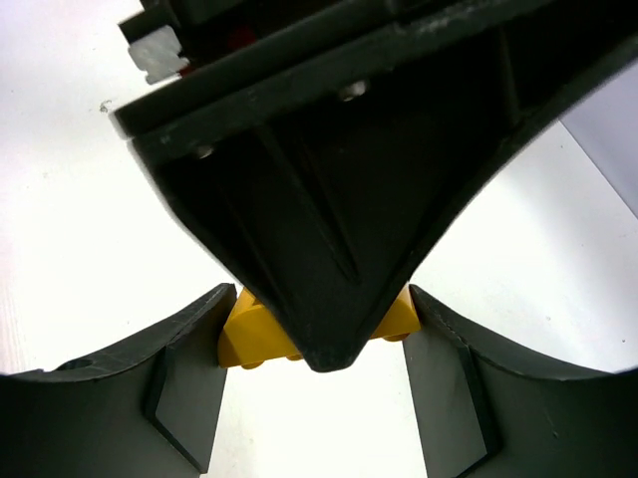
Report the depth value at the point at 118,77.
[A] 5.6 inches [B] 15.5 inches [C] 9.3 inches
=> B
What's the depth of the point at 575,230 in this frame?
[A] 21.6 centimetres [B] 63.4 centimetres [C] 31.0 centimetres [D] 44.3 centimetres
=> D
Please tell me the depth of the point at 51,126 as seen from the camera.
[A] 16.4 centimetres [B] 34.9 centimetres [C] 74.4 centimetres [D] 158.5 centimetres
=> B
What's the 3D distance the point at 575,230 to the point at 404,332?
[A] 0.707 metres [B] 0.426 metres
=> B
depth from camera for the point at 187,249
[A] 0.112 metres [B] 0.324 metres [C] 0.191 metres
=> B
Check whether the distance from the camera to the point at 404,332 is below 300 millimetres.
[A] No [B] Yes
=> B
